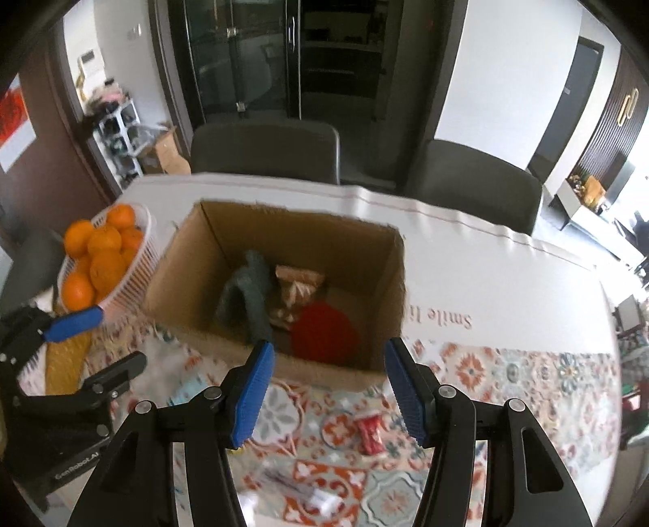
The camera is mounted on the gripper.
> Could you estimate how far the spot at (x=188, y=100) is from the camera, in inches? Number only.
42.5
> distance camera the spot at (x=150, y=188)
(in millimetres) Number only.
499
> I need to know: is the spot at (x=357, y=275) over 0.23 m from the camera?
yes
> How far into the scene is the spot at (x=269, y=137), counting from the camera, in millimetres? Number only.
450
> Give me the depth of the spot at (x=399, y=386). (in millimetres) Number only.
96
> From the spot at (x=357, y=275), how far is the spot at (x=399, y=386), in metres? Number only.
0.223
